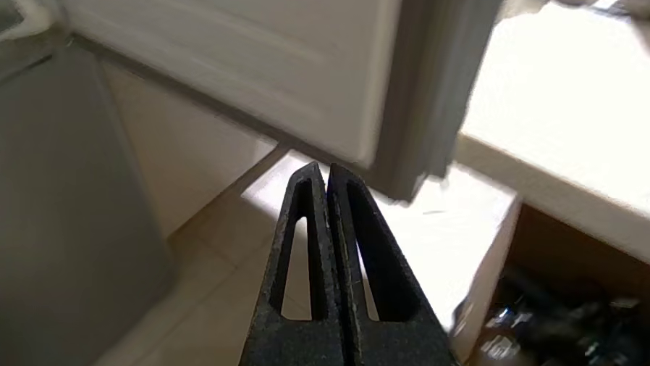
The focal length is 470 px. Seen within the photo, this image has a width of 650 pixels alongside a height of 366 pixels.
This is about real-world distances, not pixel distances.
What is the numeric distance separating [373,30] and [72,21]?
36.9 centimetres

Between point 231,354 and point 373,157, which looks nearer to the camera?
point 373,157

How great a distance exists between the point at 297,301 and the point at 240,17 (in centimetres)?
91.3

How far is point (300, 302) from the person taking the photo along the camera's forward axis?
1168mm

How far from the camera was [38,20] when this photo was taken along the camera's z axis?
50.3cm

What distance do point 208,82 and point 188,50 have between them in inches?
1.37

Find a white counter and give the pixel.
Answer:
(580, 127)

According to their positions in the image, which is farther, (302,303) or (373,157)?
(302,303)

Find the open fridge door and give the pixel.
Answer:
(226, 26)

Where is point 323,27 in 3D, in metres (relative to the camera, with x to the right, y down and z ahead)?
(-0.002, -0.111, 0.335)

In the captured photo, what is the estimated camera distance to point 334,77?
1.187ft

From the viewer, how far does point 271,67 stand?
38.9cm

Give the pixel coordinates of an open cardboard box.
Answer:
(580, 337)

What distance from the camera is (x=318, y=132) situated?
1.350 feet

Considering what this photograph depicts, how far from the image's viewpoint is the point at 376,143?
39.8 cm

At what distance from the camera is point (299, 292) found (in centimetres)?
118.5

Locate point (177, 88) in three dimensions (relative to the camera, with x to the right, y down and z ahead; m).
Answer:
(-0.155, -0.099, 0.480)

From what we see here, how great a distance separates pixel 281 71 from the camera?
0.384 meters

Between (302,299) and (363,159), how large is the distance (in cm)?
83.0
